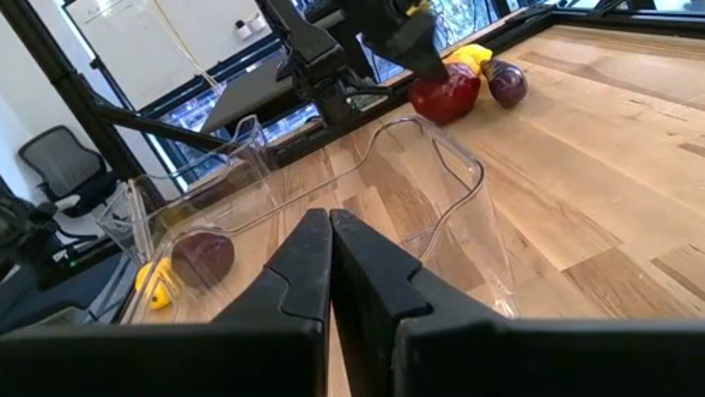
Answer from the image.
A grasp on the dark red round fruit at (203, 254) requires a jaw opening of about 70 mm.
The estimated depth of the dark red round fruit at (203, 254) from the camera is 523 mm.
